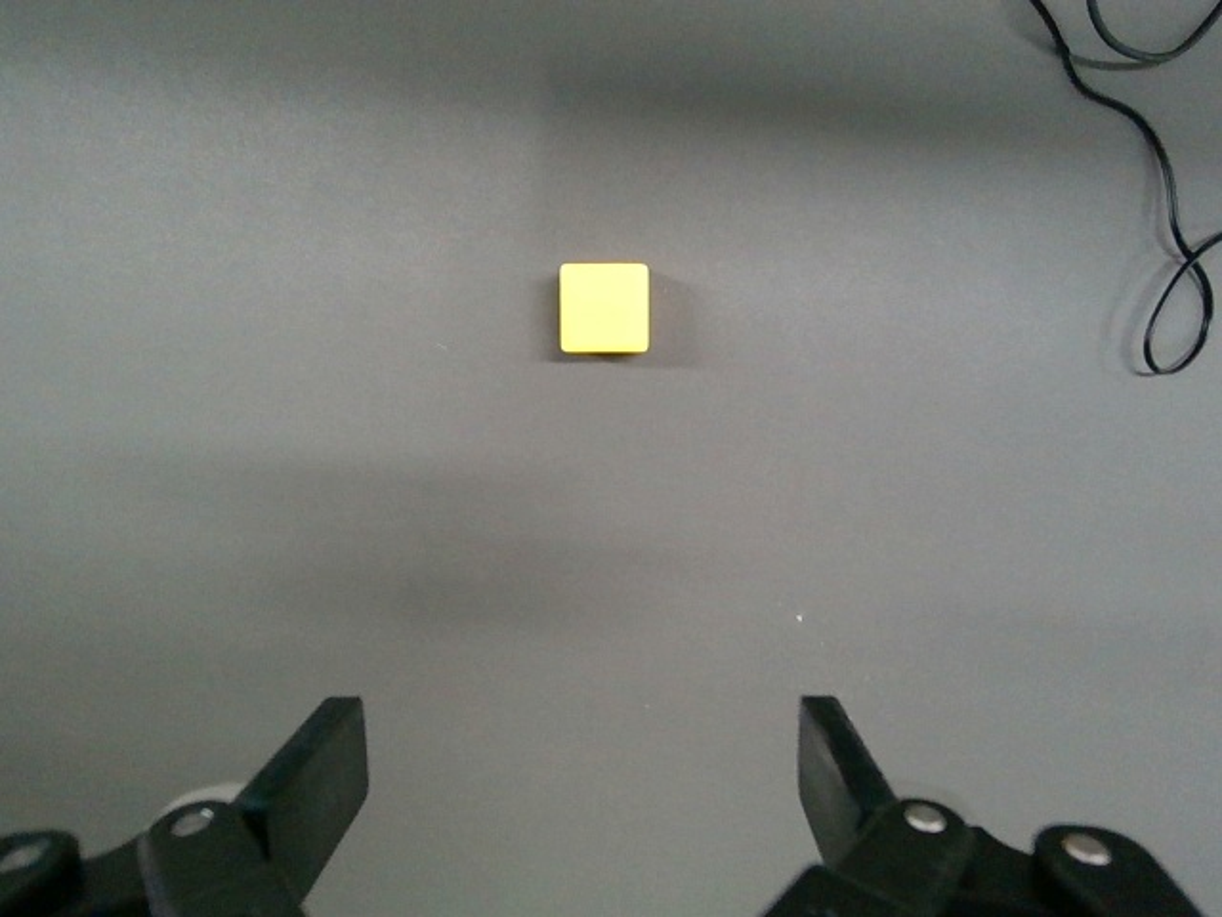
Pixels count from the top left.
the yellow block, width
Answer in a sentence.
A gripper closing on the yellow block needs an opening of about 50 mm.
The yellow block is how far from the camera? Answer in a sentence.
The camera sees the yellow block at a depth of 418 mm.
